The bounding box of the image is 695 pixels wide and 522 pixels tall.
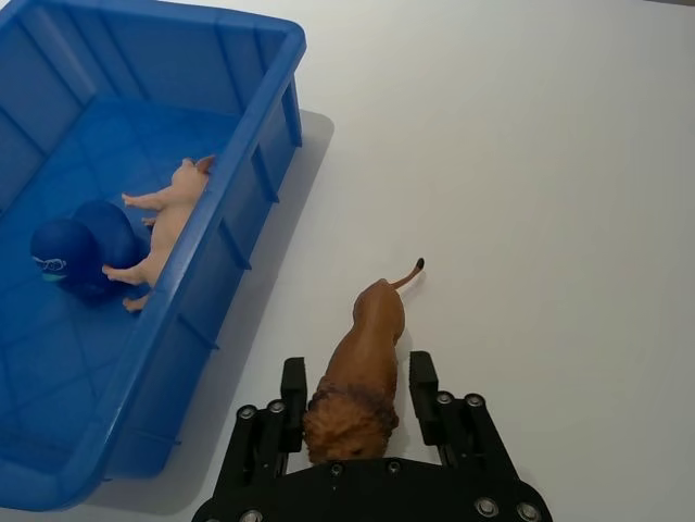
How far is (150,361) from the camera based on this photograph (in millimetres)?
149

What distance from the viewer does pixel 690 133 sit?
0.895 ft

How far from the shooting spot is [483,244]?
0.243 meters

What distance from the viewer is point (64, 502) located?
0.128 m

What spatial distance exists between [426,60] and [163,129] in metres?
0.196

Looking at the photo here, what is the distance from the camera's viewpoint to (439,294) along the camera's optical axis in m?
0.231

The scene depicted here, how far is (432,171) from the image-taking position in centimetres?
27.0

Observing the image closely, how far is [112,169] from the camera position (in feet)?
0.903

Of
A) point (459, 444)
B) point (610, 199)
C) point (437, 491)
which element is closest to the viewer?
point (437, 491)

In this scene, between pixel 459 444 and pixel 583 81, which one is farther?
pixel 583 81

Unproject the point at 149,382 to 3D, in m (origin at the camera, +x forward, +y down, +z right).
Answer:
(0.163, 0.046, -0.075)

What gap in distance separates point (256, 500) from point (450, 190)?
0.680 feet

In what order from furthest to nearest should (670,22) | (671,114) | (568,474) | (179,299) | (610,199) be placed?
(670,22), (671,114), (610,199), (568,474), (179,299)

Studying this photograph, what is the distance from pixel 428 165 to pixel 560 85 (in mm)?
121

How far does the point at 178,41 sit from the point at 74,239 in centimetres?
13.2

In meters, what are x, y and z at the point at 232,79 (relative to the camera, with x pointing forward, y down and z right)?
(0.264, -0.113, -0.070)

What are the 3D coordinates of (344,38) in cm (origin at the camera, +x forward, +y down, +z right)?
(33.4, -17.5, 0.0)

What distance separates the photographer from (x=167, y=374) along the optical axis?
0.177m

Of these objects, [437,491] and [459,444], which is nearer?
[437,491]

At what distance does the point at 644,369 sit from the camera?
20.6 cm

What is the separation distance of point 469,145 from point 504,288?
10.3 centimetres

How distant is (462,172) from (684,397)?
0.535 feet

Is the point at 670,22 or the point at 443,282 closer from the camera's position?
the point at 443,282
